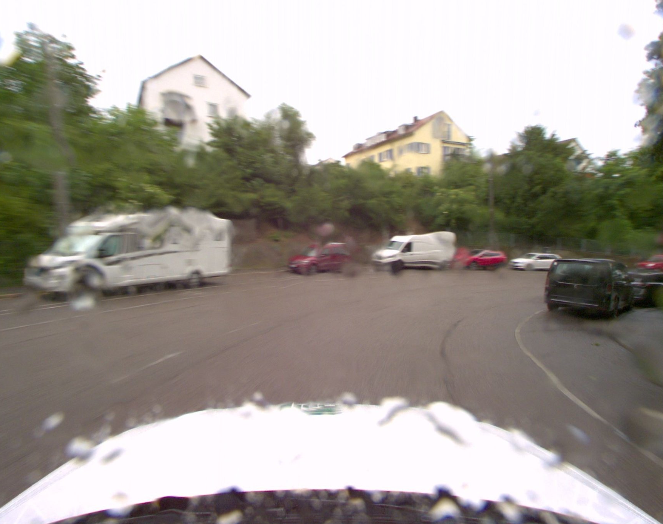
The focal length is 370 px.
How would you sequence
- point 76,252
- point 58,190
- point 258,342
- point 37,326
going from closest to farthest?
1. point 258,342
2. point 37,326
3. point 76,252
4. point 58,190

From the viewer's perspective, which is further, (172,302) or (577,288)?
(577,288)

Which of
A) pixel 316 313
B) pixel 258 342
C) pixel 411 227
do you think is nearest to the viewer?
pixel 258 342

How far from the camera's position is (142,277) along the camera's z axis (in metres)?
12.3

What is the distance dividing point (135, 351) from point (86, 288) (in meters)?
6.51

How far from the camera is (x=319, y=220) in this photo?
31.1 meters

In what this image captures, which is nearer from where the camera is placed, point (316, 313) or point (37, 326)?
point (37, 326)

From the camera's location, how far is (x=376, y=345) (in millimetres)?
7008

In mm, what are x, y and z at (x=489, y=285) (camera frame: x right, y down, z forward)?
(8271, 1258, 20454)

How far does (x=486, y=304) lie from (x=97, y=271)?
13293 mm

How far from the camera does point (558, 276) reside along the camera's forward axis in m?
13.0

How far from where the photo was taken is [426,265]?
2802 cm

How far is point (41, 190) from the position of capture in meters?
15.4

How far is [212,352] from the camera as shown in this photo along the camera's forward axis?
5.76 meters

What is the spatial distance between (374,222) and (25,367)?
29.7 meters

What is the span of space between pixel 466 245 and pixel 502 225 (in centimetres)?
624

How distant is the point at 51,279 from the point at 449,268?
26357 millimetres

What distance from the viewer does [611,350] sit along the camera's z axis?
7.86 m

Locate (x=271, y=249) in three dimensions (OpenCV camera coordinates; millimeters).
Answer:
(-4152, -820, 25200)

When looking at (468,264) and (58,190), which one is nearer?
(58,190)

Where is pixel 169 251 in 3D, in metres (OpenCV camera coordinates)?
(-5.97, -0.39, 13.28)

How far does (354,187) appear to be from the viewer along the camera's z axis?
110 feet

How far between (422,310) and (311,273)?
10.8 metres
